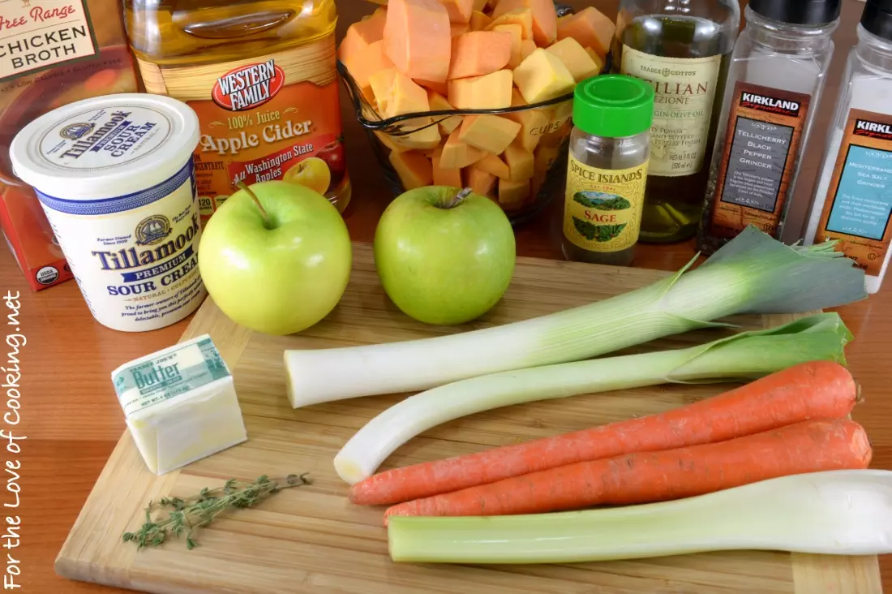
**Question:** How far away from the viewer does the leek at 588,324 sit?
**Answer:** 65.7cm

**Question:** How far does the camera sit from the point at 239,221?
**Answer:** 64.1cm

**Question:** Length of the straight line joining the fresh thyme sprig at 205,508 and the sour cream tub at 121,203?
**Answer:** 15.9cm

**Question:** So how far away from us is the carrot at 632,436 in this picture?
**Answer:** 60.7cm

**Question:** i need the depth for the point at 320,399
**Answer:** 63.6cm

